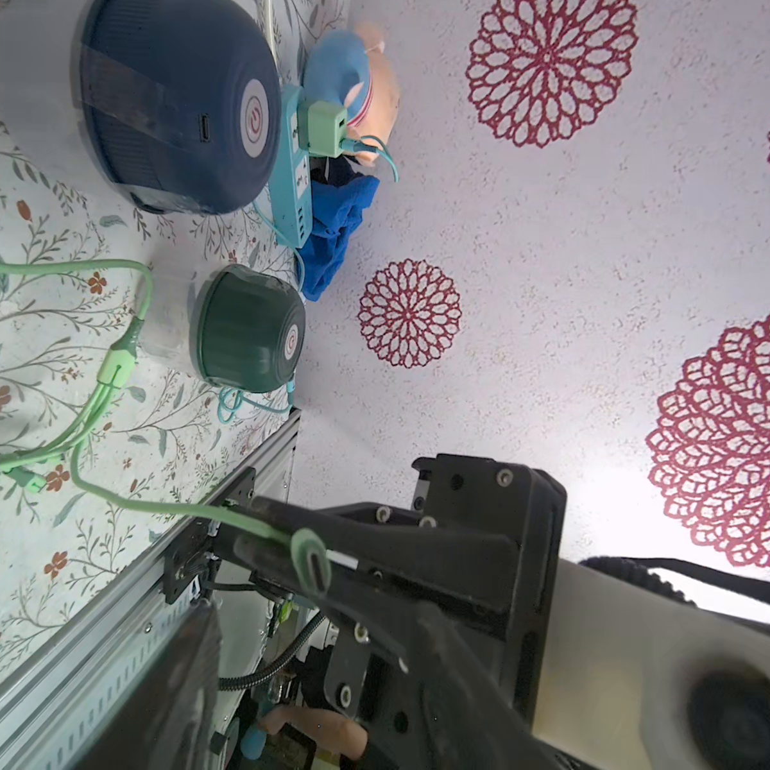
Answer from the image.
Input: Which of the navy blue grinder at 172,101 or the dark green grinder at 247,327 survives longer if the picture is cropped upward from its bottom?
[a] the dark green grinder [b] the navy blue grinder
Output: [b] the navy blue grinder
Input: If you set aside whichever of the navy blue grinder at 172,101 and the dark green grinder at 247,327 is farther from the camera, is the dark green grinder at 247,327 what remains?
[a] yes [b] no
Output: [b] no
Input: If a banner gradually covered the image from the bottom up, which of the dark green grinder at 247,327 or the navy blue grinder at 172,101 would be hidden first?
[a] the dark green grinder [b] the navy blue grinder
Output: [a] the dark green grinder
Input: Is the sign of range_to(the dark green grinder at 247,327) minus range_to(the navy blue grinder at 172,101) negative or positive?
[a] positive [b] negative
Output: [a] positive
